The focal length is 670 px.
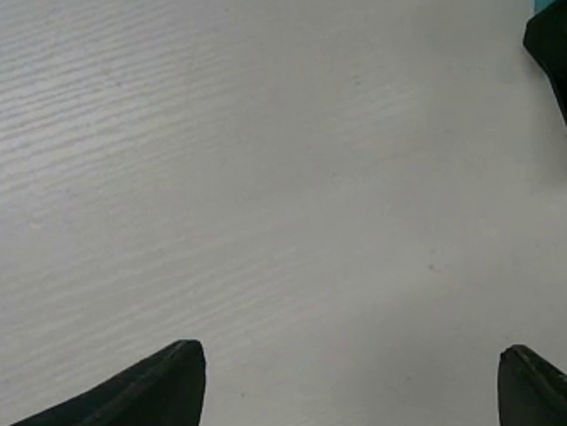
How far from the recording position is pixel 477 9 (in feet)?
0.972

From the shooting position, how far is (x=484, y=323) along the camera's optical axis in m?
0.296

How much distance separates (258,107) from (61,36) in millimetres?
81

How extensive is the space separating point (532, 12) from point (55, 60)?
0.204m

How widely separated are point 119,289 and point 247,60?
10.9cm

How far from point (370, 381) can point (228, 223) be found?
9.4cm

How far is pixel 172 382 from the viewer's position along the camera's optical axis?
12.9 cm

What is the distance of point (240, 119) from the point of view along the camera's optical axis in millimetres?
287

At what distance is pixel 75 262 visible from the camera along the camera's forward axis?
11.07 inches

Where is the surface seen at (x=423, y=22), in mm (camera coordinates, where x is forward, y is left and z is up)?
(294, -62, 83)

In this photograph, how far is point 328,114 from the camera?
0.290 meters

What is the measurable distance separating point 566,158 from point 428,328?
102 mm

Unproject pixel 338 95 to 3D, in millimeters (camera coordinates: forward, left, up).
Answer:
(291, -24, 50)

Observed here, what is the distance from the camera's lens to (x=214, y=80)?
0.939 feet

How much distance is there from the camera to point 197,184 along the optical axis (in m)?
0.285

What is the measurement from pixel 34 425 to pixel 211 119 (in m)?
0.200

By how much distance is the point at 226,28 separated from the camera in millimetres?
287

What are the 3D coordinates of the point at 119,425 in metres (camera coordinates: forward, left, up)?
(0.103, 0.025, -0.033)
